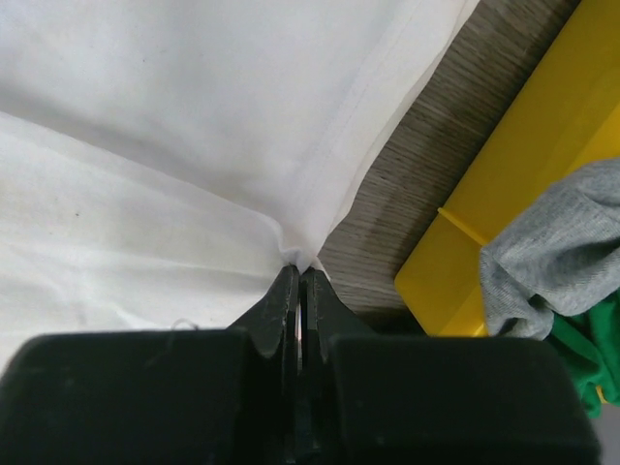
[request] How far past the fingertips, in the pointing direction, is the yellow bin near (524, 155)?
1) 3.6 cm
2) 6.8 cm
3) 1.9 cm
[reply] 1
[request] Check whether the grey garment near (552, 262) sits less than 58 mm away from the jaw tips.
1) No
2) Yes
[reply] 1
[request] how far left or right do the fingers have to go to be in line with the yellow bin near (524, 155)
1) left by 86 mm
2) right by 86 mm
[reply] 2
